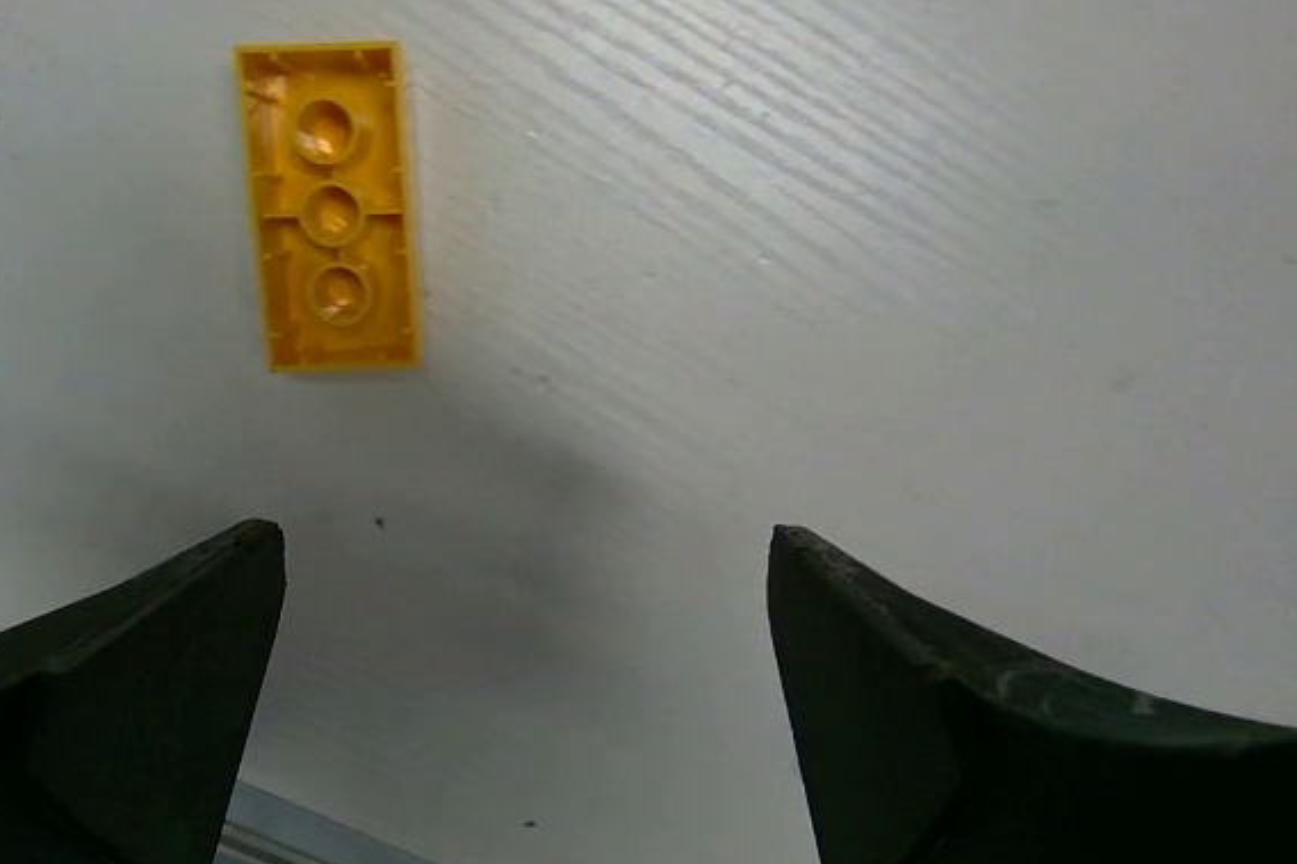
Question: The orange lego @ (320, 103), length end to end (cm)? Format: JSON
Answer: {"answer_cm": 6.3}

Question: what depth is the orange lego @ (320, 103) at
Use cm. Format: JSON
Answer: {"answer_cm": 17.3}

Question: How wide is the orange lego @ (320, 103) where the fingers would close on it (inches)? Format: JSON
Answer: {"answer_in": 1.2}

